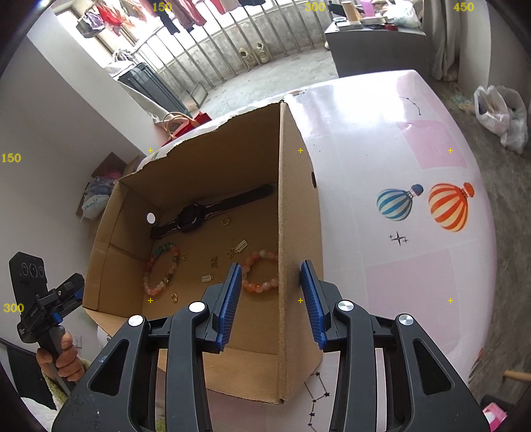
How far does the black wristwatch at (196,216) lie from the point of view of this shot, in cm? Roughly 27.9 cm.
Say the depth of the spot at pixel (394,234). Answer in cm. Depth: 16.6 cm.
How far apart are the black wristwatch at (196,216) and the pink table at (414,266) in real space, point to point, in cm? Roughly 27.4 cm.
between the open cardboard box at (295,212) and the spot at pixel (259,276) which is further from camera the spot at pixel (259,276)
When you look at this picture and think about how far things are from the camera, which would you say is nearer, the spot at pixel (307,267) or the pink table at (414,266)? It looks like the spot at pixel (307,267) is nearer.
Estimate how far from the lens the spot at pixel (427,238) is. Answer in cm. Roughly 14.9 cm from the viewpoint.
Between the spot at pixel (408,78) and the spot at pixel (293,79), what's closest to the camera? That's the spot at pixel (408,78).
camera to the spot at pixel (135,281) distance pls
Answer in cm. Approximately 27.5 cm.
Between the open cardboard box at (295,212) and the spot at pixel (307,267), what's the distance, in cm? Looks like 3.6 cm.
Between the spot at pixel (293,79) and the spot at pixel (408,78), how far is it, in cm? Roughly 134.3 cm.
